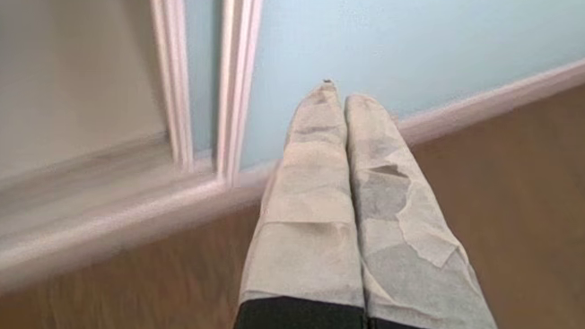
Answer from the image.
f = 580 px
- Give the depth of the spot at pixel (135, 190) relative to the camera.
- 721mm
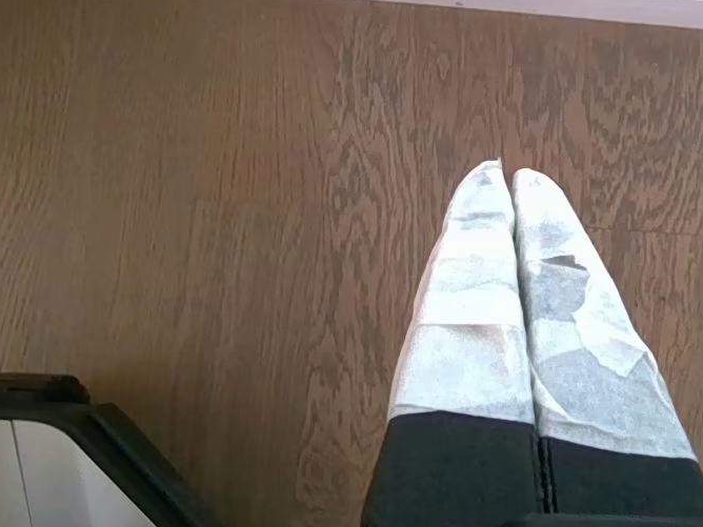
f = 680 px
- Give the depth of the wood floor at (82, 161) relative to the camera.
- 711mm
